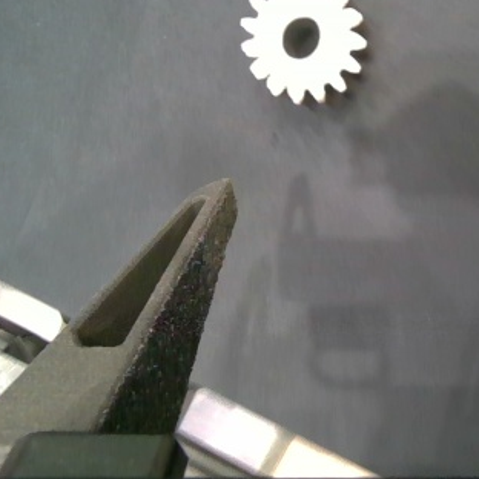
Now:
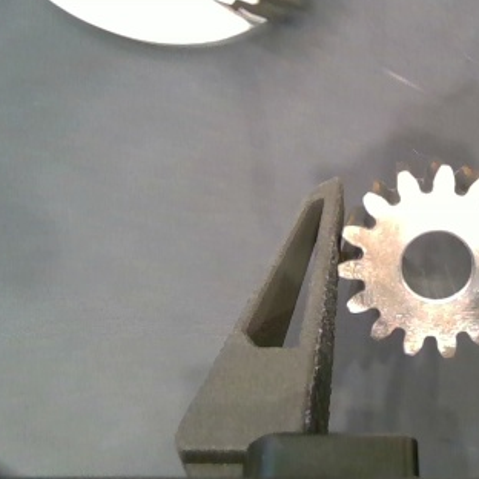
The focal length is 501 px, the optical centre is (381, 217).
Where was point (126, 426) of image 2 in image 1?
[46, 201]
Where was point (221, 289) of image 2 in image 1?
[107, 41]
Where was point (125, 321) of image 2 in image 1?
[23, 93]
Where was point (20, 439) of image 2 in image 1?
out of view
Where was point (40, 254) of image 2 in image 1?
out of view
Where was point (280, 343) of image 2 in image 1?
on the gripper
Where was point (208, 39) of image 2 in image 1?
out of view
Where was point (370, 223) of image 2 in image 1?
moved
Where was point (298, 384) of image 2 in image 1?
on the gripper
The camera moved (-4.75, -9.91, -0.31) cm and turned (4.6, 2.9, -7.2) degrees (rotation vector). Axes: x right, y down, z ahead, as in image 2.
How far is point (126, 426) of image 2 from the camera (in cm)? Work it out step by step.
In image 1: (46, 201)
Lens distortion: small
Corrected for the turn = (46, 201) rotated by (-4.6, -2.9, 7.2) degrees = (11, 196)
Shift in y = 196 - 426 = -230 px
Pixels from centre = 196 - 217 = -21 px
Depth = (focal length * move down - pixels from centre * move ahead) / shift = (501 * (-9.91) - (-21) * (-0.31)) / (-230) = (-4964.91 - 6.51) / (-230) = -4971.42 / (-230) = 21.6 cm
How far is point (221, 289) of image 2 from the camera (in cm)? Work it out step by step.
In image 1: (107, 41)
Lens distortion: small
Corrected for the turn = (107, 41) rotated by (-4.6, -2.9, 7.2) degrees = (103, 47)
Shift in y = 47 - 289 = -242 px
Pixels from centre = 47 - 217 = -170 px
Depth = (focal length * move down - pixels from centre * move ahead) / shift = (501 * (-9.91) - (-170) * (-0.31)) / (-242) = (-4964.91 - 52.7) / (-242) = -5017.61 / (-242) = 20.7 cm
